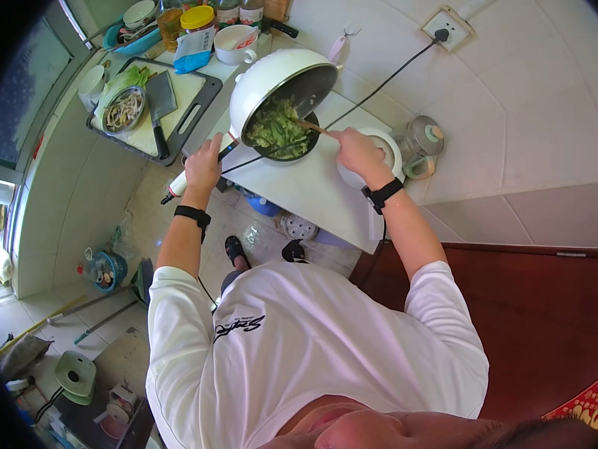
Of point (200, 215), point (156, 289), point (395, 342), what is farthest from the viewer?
point (200, 215)

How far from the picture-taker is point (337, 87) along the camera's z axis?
702mm

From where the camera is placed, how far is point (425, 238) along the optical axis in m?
0.37

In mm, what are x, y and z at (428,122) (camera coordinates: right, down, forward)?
(416, -340, 611)

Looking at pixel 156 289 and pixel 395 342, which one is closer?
pixel 395 342

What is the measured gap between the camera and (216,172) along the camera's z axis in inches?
18.98

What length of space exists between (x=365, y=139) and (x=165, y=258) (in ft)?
1.43

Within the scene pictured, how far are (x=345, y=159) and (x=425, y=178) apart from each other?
0.40 meters

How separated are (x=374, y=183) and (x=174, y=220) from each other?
384 mm

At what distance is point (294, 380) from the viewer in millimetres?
200

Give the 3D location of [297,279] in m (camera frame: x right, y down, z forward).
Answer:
(-0.003, 0.095, 0.390)

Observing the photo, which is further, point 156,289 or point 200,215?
point 200,215

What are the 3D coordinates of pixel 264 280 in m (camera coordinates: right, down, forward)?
(-0.062, 0.099, 0.399)

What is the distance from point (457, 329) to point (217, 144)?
55.8 centimetres

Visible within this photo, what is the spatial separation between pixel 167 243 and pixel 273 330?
9.69 inches

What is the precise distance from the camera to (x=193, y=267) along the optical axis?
38.6 centimetres

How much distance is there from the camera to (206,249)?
4.325 feet

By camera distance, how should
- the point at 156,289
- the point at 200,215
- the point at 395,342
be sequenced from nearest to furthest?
the point at 395,342, the point at 156,289, the point at 200,215

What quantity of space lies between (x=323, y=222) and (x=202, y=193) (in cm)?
39.8

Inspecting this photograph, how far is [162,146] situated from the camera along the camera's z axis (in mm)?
472

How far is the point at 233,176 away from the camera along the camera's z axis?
2.201ft

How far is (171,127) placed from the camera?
499mm
